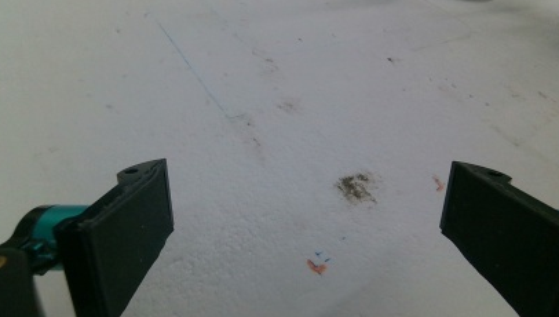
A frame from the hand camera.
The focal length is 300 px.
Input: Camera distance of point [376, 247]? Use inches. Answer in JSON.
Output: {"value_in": 5.9}
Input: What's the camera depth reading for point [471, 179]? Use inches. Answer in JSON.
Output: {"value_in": 3.4}
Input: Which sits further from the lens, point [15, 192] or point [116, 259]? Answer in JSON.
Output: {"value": "point [15, 192]"}
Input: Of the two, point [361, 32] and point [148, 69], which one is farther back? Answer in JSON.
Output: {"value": "point [361, 32]"}
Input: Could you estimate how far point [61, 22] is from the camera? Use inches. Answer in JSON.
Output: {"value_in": 9.0}
